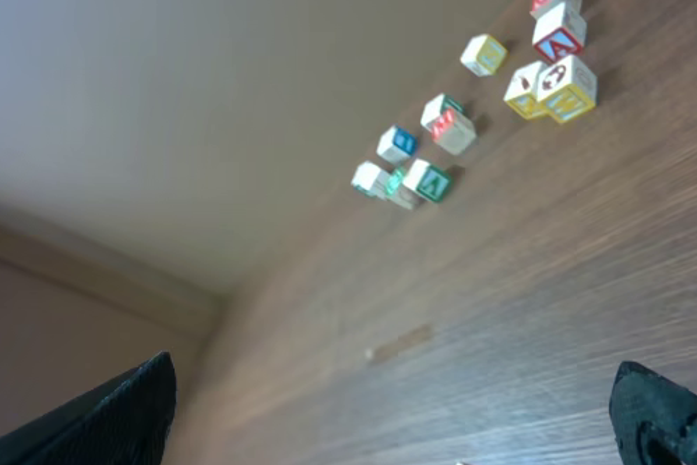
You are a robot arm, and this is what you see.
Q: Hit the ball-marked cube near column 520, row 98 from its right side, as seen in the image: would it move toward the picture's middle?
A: yes
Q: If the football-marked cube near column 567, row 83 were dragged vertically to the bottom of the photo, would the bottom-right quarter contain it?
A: yes
